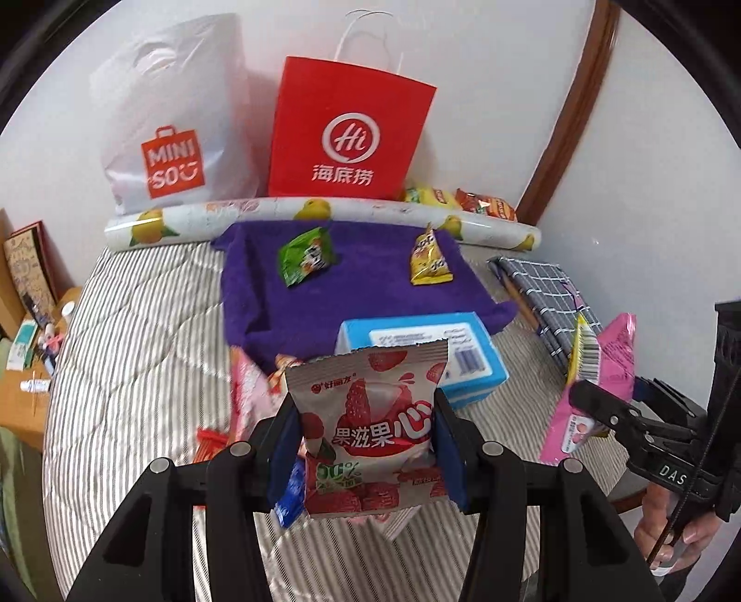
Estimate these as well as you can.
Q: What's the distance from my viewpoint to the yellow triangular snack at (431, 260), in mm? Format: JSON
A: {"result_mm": 398}
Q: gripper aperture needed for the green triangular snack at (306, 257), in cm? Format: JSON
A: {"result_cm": 4.9}
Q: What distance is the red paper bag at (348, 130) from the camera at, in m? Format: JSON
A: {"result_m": 0.346}
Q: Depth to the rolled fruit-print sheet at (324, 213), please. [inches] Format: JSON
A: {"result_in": 15.4}
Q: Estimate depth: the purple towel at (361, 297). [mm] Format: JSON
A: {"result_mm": 363}
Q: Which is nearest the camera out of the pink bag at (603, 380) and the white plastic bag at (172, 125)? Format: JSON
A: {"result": "pink bag"}
